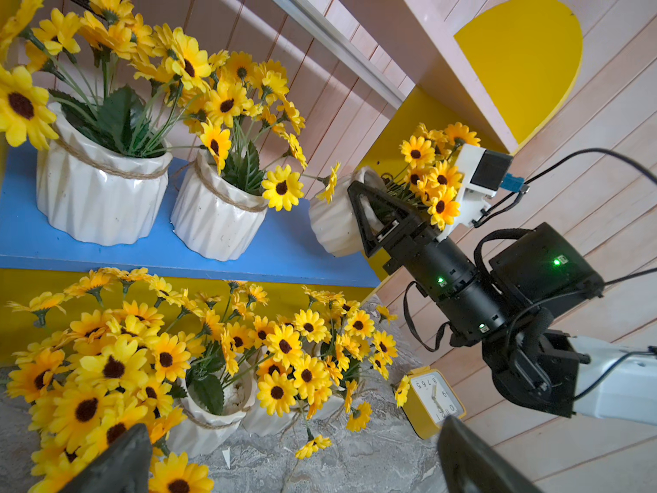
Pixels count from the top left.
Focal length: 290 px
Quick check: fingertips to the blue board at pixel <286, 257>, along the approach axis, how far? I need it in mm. I'd say 292 mm.
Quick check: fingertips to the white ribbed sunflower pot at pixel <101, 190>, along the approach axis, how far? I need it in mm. I'd say 152 mm.
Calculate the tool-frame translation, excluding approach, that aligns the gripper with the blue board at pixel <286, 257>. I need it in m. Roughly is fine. In gripper coordinates, pointing the fingers straight at the blue board at pixel <286, 257> calls for a shift of 0.01 m to the left and 0.08 m down.
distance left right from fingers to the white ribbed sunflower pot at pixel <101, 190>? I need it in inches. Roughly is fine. Looks like 6 in to the left.
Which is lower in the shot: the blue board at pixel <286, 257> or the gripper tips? The gripper tips are lower in the shot.
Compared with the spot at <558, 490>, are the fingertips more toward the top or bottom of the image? The fingertips are closer to the top edge than the spot at <558, 490>.
